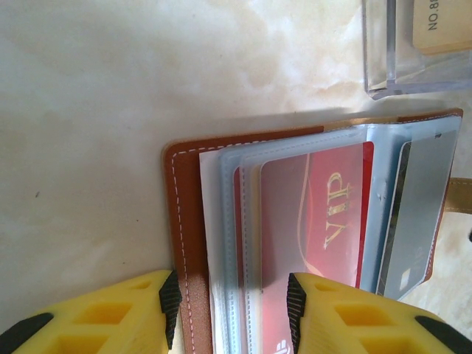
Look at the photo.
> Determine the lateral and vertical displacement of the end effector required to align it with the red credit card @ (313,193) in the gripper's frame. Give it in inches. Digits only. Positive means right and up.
(+1.1, +0.9)
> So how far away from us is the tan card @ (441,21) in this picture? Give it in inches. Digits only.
4.2
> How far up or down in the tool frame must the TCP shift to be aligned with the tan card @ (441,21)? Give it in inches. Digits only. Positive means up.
+3.1
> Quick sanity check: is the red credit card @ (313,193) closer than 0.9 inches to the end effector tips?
No.
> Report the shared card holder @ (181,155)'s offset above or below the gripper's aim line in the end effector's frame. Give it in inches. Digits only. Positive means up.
+1.7
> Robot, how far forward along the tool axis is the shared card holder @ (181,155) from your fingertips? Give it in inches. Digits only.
0.3
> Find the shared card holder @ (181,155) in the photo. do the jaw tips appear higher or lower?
Lower.
